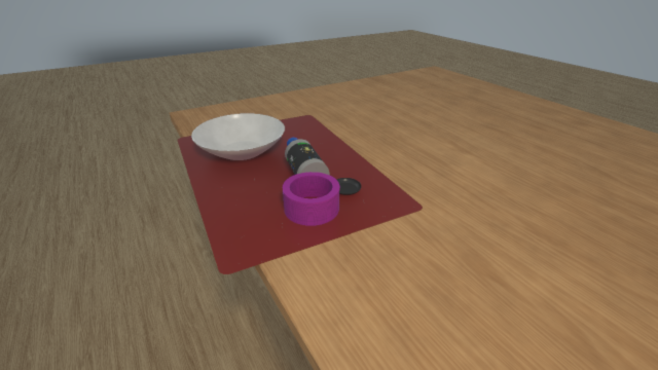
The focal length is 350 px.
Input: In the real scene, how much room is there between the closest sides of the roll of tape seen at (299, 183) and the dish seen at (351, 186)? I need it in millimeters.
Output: 11
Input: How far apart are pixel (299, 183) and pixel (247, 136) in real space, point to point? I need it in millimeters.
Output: 298
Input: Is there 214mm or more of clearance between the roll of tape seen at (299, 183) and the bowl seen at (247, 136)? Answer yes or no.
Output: no
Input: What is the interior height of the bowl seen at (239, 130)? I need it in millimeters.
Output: 51
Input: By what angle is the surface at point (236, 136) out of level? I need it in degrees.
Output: 35
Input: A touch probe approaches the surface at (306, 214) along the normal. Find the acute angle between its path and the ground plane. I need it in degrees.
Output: 0
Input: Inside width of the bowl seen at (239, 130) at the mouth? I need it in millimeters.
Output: 203
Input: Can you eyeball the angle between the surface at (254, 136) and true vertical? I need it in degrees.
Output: 55
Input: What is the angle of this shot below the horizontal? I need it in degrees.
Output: 33
